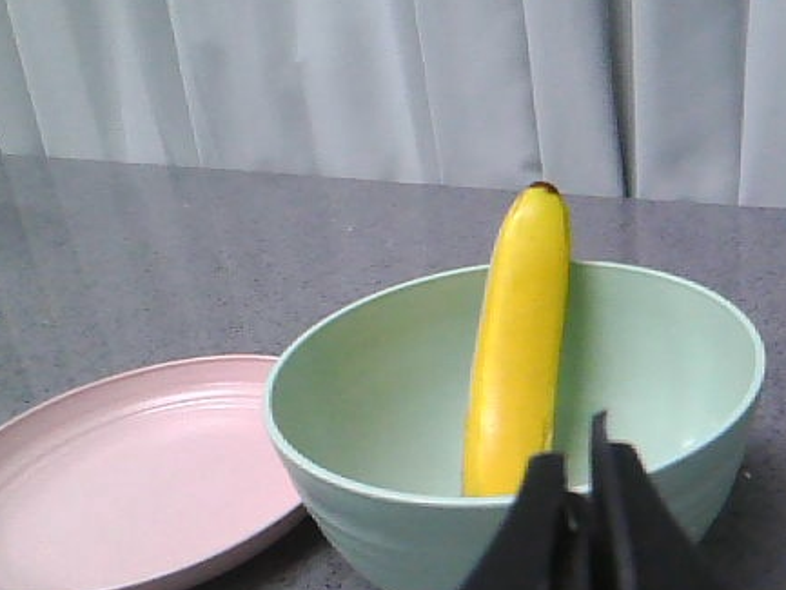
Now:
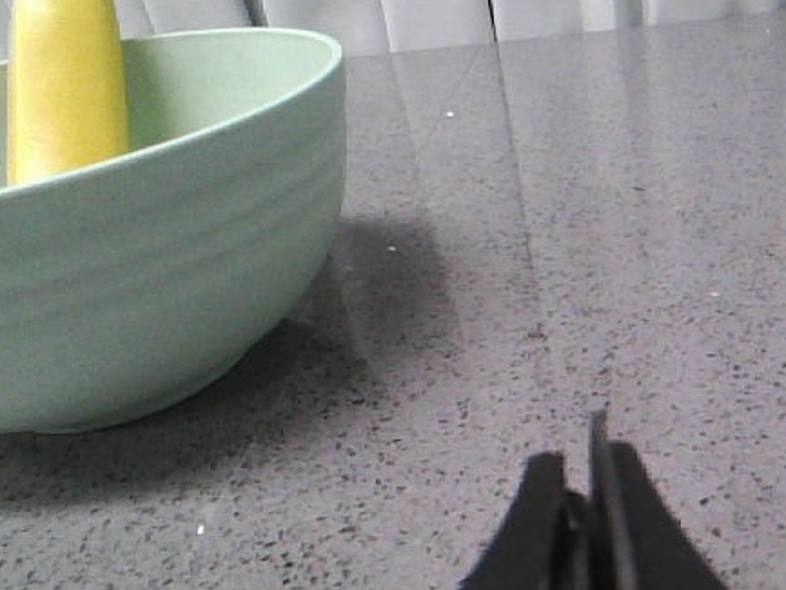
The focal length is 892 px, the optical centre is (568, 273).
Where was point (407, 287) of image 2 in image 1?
[764, 530]
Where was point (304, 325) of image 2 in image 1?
hidden
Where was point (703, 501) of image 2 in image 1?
out of view
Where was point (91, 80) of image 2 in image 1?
[547, 308]
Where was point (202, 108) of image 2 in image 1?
[615, 324]
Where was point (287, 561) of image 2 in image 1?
out of view
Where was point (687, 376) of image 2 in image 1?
out of view
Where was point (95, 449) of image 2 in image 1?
out of view
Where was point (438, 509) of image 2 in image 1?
out of view
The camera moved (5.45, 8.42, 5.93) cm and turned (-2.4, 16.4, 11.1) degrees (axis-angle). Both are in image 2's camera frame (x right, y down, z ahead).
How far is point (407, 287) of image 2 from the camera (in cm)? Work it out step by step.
Match in image 1: (764, 530)
Lens distortion: small
Corrected for the turn = (764, 530) rotated by (2.4, -16.4, -11.1) degrees = (547, 467)
Parallax in y = 467 - 287 = 180 px
Pixels from centre = 467 - 273 = 194 px
Depth = (focal length × move down - pixels from centre × move ahead) / parallax = (892 × 8.42 - 194 × 5.93) / 180 = (7510.64 - 1150.42) / 180 = 6360.22 / 180 = 35.3 cm
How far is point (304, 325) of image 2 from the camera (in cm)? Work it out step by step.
Match in image 1: hidden, so can't triangulate
Depth by eye ≈ 34.0 cm
